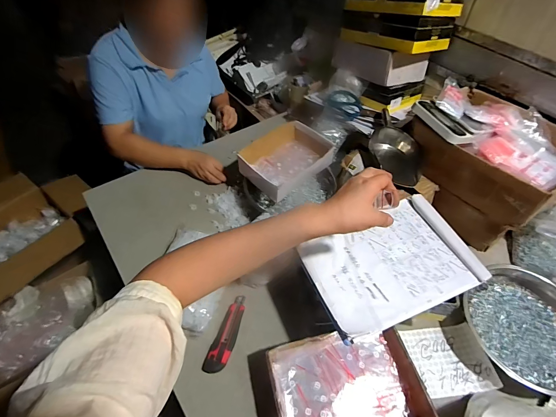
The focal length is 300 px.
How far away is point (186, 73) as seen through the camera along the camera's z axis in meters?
1.01

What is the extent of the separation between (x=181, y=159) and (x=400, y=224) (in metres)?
0.60

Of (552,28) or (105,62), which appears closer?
(552,28)

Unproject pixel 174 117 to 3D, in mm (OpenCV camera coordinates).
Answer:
(-353, -311, 1053)

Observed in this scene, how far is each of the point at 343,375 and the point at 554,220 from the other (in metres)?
0.63

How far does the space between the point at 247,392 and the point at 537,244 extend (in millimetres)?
746

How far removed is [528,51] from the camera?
0.70 m

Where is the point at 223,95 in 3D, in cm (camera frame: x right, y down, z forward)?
(-21.7, -45.0, 121.3)

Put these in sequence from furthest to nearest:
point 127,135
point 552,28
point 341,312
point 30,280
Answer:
point 30,280, point 127,135, point 552,28, point 341,312

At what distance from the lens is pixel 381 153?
79.1 cm

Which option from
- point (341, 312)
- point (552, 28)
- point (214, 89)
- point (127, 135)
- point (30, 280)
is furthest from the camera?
point (214, 89)

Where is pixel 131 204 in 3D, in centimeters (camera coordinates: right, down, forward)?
(-37.9, -1.0, 80.0)

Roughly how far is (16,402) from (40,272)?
3.045 ft

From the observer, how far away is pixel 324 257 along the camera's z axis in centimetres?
57.0

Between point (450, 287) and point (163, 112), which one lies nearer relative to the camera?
point (450, 287)

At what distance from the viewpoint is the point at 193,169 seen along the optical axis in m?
0.89

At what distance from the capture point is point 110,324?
0.949 feet

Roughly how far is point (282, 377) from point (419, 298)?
0.28m

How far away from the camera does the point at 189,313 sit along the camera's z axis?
23.26 inches

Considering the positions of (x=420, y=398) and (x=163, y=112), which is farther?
(x=163, y=112)

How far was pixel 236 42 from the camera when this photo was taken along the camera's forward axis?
1.45 metres

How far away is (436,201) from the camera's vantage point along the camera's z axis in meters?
0.77

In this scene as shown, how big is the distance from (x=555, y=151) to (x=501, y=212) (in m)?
0.22
